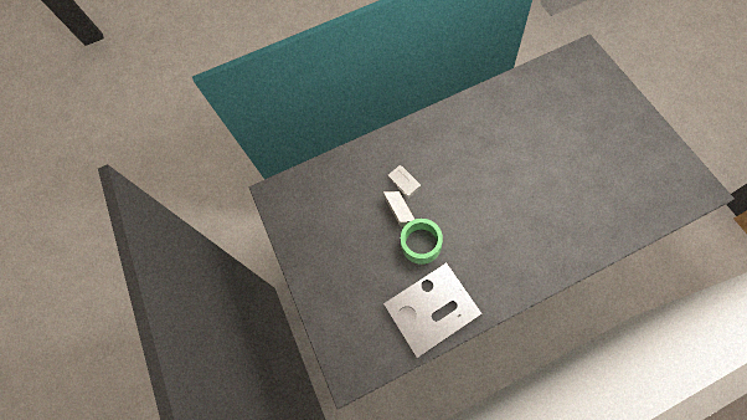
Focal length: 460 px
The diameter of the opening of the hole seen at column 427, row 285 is 2.8 centimetres.
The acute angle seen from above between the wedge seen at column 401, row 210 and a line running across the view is 64 degrees.
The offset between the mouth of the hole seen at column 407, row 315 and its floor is 1.0 centimetres.
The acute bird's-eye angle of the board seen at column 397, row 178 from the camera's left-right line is 49 degrees.
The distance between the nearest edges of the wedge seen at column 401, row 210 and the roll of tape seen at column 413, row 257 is 1.2 centimetres.
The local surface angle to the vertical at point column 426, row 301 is 90 degrees.
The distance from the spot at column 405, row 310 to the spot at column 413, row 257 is 11.8 centimetres.
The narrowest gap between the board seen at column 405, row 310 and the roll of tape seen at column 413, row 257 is 2.4 centimetres.
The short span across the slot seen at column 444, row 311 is 2.1 centimetres.
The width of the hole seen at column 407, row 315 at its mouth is 4.2 centimetres.
